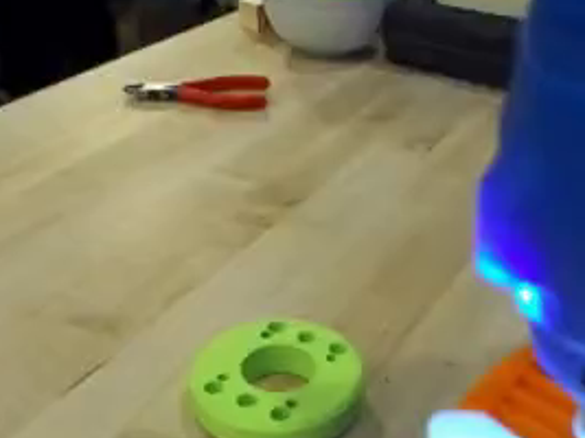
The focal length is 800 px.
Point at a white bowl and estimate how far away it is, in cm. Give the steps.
Pixel: (325, 25)
Edges: (266, 7), (384, 7)
Size in pixels = 384 - 266 = 118 px
Real size ~ 12.2 cm
Distance = focal length * real size / size in pixels = 800 * 12.2 / 118 = 82.7 cm
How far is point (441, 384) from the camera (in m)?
0.438
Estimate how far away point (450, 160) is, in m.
0.665
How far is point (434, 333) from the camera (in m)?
0.474
